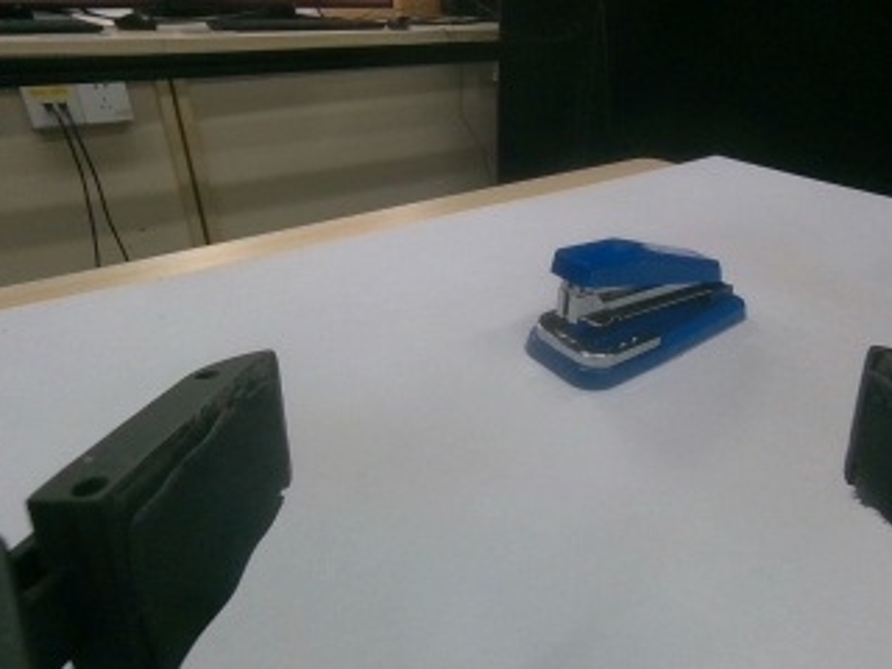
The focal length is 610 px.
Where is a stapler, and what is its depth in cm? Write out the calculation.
Pixel: (645, 299)
Edge pixels: (527, 347), (709, 256)
Span in the image = sqrt((709 - 527)**2 + (347 - 256)**2) = 203 px
True span ~ 11.4 cm
Distance from the camera = focal length * true span / span in the image = 610 * 11.4 / 203 = 34.3 cm
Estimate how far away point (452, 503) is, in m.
0.229
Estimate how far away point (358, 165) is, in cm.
165.8
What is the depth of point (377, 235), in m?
0.463
